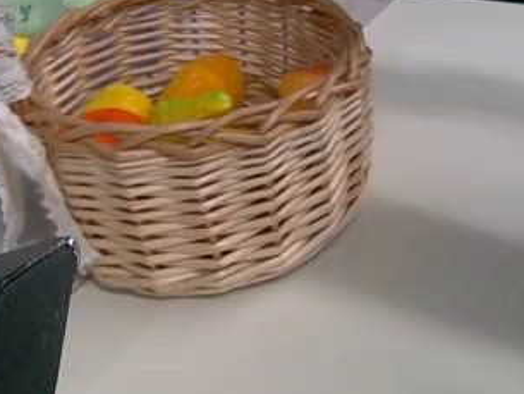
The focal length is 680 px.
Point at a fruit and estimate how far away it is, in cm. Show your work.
Location: (213, 71)
Endpoints: (175, 74), (243, 82)
Size in pixels = sqrt((243 - 175)^2 + (82 - 74)^2) = 68 px
Physical size: about 4.4 cm
Distance = focal length * physical size / size in pixels = 680 * 4.4 / 68 = 44.0 cm
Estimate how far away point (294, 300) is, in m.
0.352
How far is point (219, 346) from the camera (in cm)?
33.1
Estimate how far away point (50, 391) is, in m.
0.089
